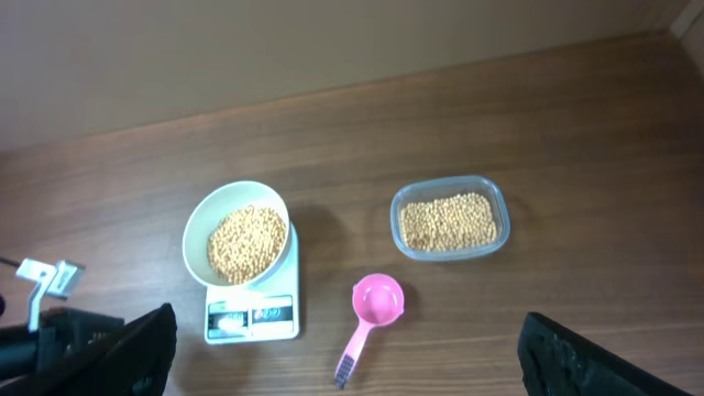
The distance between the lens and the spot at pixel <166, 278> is 629 millimeters.
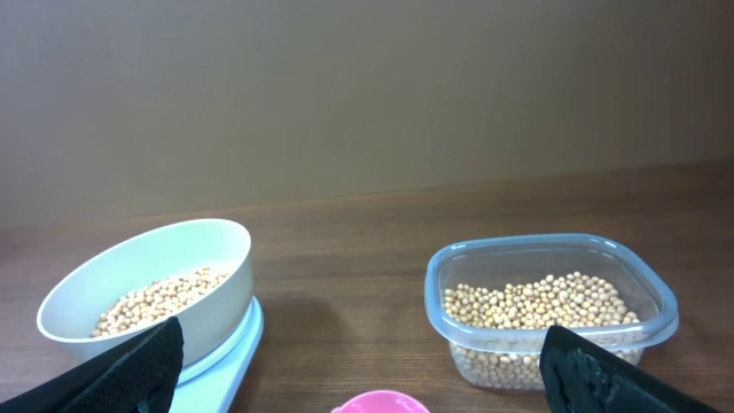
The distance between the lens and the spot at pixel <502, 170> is 601 millimeters.
